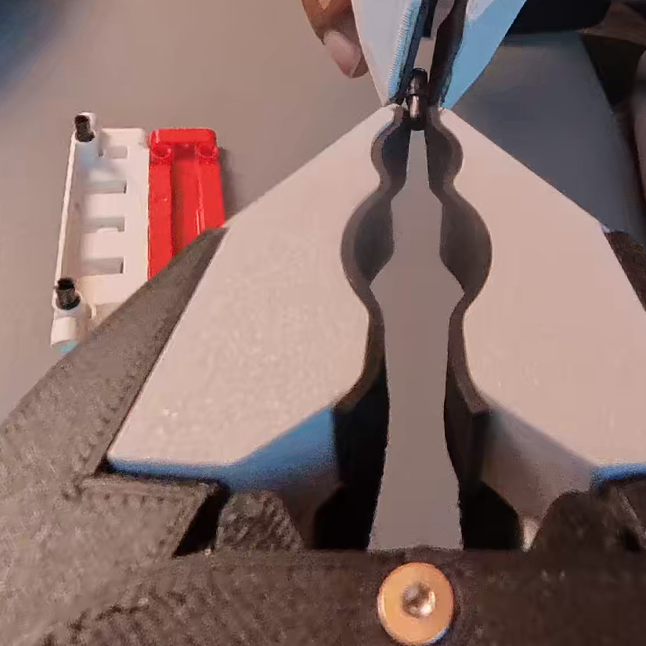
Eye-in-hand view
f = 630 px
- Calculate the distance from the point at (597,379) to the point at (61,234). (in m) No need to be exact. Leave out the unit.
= 0.17
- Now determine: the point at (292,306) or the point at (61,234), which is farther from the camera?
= point at (61,234)
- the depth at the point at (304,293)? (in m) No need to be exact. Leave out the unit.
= 0.09
